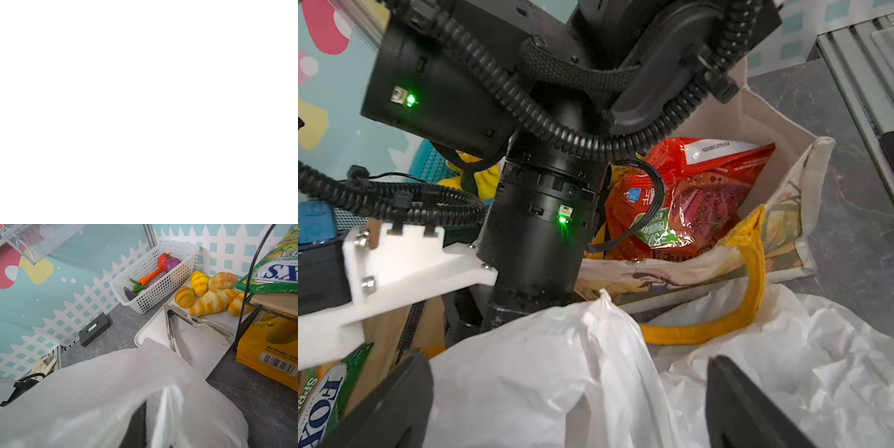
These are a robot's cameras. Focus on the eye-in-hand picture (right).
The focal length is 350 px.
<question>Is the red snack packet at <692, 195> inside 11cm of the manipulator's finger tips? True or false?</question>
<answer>False.</answer>
